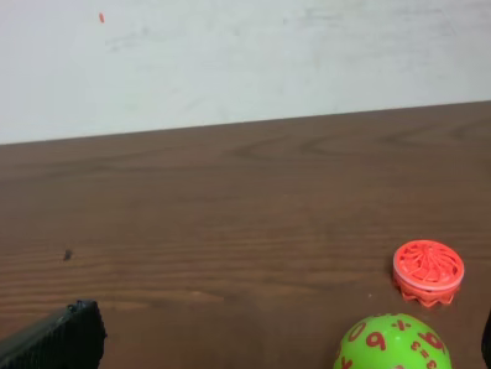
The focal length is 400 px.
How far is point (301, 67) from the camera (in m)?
0.566
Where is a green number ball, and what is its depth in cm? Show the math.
Location: (395, 359)
Opposite edges: (337, 357), (449, 357)
Span in pixels = 449 − 337 = 112 px
True span ≈ 5.8 cm
Distance from the camera = focal length × true span ÷ span in pixels = 400 × 5.8 ÷ 112 = 20.7 cm
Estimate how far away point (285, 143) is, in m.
0.547
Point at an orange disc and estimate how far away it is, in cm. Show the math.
Location: (429, 271)
Opposite edges: (393, 273), (463, 273)
Span in pixels = 463 − 393 = 70 px
True span ≈ 5.0 cm
Distance from the camera = focal length × true span ÷ span in pixels = 400 × 5.0 ÷ 70 = 28.6 cm
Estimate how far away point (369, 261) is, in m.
0.345
